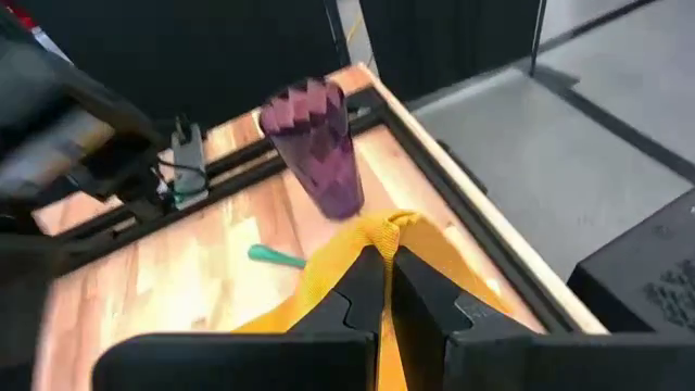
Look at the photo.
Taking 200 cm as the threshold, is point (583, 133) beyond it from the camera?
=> No.
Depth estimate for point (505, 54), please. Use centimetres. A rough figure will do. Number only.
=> 156
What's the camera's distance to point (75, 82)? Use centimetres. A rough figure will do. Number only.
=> 11
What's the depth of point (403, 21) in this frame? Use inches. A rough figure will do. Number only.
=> 52
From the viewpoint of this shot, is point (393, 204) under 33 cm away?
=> No.
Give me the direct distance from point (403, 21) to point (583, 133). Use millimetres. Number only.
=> 796
